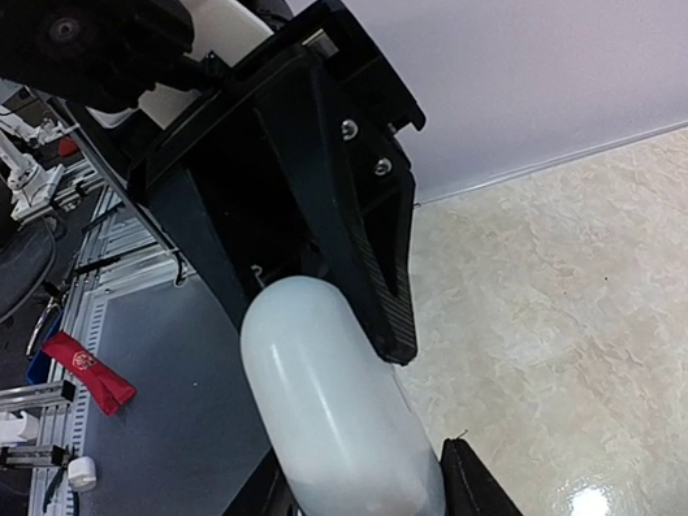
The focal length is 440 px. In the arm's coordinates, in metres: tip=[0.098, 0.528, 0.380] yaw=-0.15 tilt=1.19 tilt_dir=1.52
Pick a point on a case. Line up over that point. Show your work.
Case: pixel (336, 417)
Spot straight below the gripper: (368, 462)
Error right in the picture ≈ 0.003 m
Error up in the picture ≈ 0.001 m
Picture right, in the arm's axes = (cos(yaw), sin(yaw)) = (cos(-0.15), sin(-0.15)) = (0.989, -0.149)
Picture up, in the arm's axes = (-sin(yaw), cos(yaw)) = (0.149, 0.989)
Move = error right × picture right + error up × picture up = 0.003 × (0.989, -0.149) + 0.001 × (0.149, 0.989) = (0.003, 0.001) m
Target = tip + move = (0.098, 0.528) + (0.003, 0.001) = (0.101, 0.529) m
Length of the move = √(0.003² + 0.001²) = 0.003 m
Lined up already (within 0.02 m)? 0.003 < 0.02, so yes
